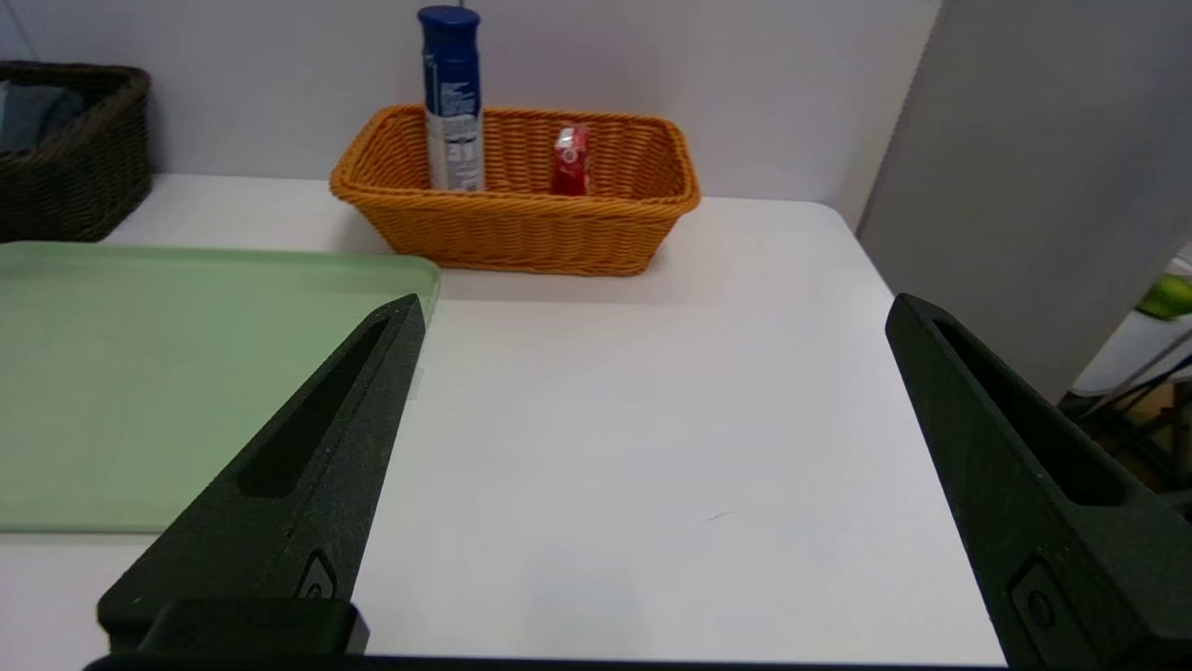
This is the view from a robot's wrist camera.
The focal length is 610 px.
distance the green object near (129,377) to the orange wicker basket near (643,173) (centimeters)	46
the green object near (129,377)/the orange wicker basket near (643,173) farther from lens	orange wicker basket
